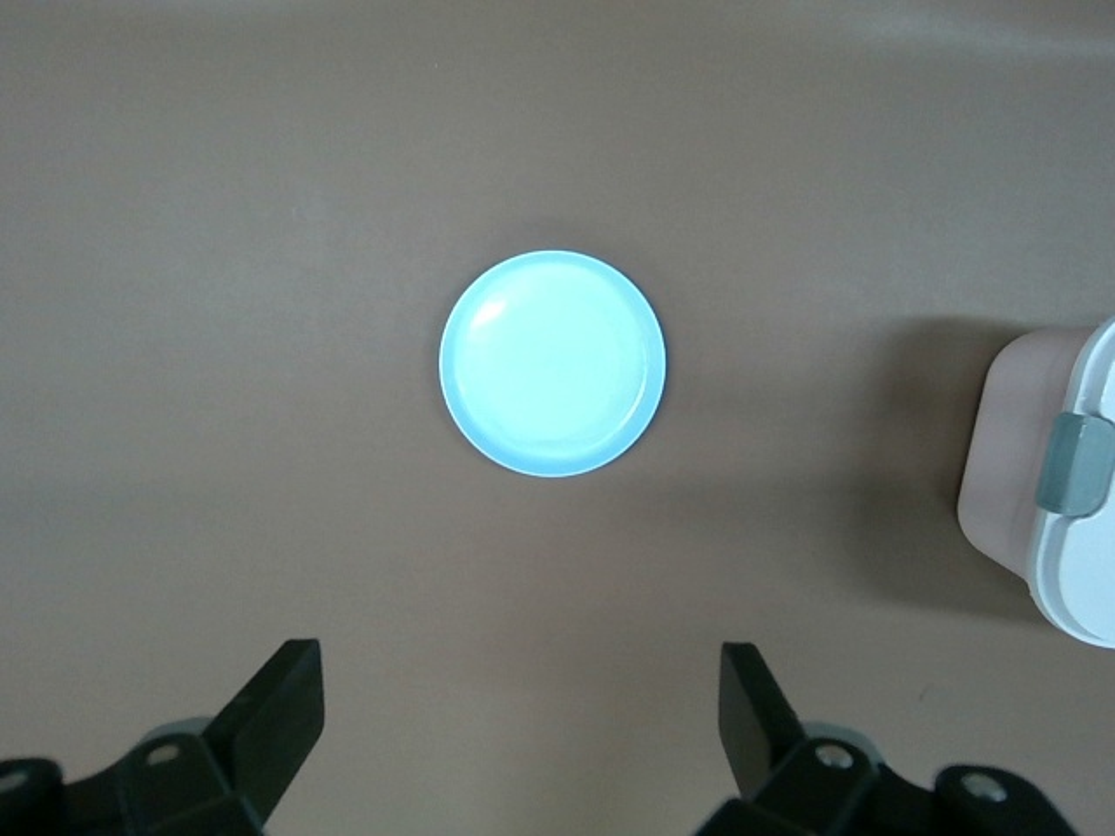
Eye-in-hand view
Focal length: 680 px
Prompt: How wide is the light blue plate, so I know how far to open the claw?
A: 18.8 cm
B: 31.9 cm
Response: A

Prompt: From the camera, how far is the white box?
A: 21.8 cm
B: 43.6 cm
Response: B

Prompt: Estimate depth: the light blue plate.
A: 57.0 cm
B: 33.6 cm
C: 163.9 cm
D: 96.7 cm
Response: A

